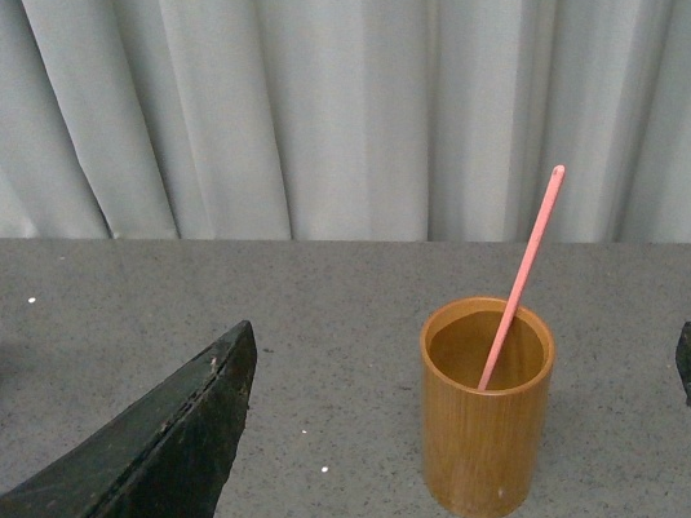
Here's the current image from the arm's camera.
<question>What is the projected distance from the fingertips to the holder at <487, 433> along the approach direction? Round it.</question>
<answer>12 centimeters.</answer>
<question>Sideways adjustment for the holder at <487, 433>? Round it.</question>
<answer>3 centimeters right.</answer>
